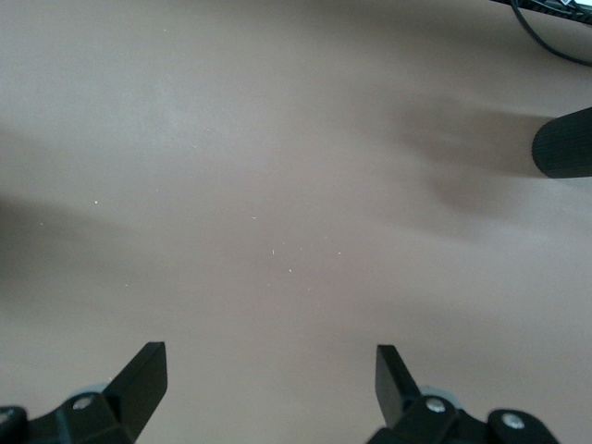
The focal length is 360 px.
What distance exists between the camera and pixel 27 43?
1.891ft

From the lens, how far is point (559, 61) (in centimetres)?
55.6

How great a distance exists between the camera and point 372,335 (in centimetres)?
60.0

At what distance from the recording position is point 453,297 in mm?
590

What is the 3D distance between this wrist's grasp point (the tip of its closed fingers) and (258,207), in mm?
435

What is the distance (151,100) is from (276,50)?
217 mm

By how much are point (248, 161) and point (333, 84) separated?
183 millimetres

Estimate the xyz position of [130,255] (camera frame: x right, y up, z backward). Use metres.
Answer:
(-0.282, -0.054, -0.600)

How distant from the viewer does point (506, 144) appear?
1.864 ft

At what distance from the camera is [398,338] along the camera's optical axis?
0.599 metres

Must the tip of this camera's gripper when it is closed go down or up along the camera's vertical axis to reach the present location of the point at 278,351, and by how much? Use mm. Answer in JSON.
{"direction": "down", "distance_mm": 159}

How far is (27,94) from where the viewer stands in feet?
1.913

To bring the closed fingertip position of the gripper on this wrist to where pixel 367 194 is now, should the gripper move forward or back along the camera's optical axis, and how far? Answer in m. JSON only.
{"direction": "forward", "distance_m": 0.417}

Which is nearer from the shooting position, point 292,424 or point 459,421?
point 459,421

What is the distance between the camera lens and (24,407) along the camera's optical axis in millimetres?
628

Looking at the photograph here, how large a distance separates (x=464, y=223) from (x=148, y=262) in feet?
1.730

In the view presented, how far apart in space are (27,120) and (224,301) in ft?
1.451

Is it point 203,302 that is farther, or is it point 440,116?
point 203,302

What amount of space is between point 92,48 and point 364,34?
0.440 m

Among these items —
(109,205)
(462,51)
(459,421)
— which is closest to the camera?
(459,421)

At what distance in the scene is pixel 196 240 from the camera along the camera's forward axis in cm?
59.5

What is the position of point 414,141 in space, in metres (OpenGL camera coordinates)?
(0.187, 0.132, -0.572)

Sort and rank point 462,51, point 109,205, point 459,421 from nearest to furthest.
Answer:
point 459,421
point 462,51
point 109,205

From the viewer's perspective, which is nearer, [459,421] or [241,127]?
[459,421]

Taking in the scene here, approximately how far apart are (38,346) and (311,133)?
0.597m

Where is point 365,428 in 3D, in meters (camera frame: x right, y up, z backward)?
(0.117, -0.355, -0.615)

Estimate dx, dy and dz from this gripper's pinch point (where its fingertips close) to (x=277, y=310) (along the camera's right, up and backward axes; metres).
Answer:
(-0.023, -0.086, -0.437)
